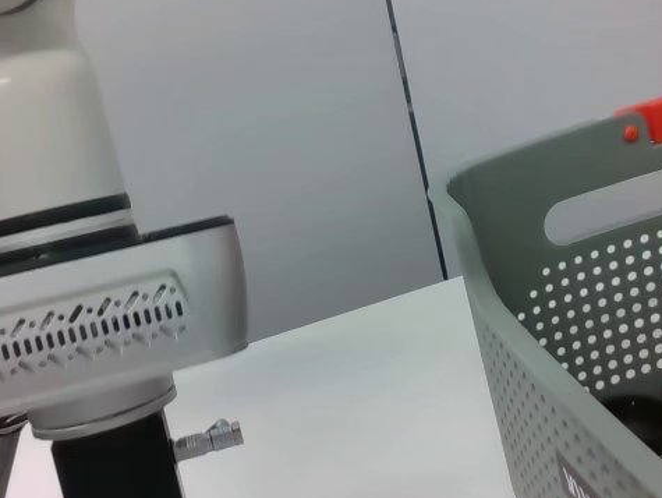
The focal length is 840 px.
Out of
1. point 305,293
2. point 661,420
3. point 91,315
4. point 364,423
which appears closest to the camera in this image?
point 91,315

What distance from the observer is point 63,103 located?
320 mm

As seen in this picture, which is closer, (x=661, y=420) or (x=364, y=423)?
(x=661, y=420)

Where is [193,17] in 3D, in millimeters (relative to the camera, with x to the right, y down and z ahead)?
(-123, -207, 752)

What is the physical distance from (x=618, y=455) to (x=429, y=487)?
0.848 feet

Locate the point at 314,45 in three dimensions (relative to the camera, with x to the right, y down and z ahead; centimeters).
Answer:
(-1.5, -18.7, 77.6)

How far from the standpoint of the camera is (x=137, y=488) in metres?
0.327

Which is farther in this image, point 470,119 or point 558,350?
point 470,119

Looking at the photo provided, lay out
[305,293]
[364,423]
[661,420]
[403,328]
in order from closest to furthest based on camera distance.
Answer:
1. [661,420]
2. [364,423]
3. [403,328]
4. [305,293]

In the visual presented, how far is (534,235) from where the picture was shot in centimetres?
47.5

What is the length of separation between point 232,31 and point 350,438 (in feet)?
1.271

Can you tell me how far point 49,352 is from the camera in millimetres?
294

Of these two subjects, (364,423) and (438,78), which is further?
(438,78)

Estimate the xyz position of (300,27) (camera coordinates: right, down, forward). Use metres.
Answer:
(-0.028, -0.202, 0.769)

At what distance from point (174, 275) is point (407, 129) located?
0.543 m

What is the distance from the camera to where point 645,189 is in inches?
33.09

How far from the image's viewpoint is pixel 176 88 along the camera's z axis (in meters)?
0.770

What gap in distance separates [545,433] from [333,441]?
247mm

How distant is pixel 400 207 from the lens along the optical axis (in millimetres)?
840

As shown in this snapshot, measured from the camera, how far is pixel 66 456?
0.319m

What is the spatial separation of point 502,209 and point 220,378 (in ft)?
1.100

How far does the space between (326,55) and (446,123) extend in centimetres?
13.3

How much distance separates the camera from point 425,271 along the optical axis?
867 millimetres
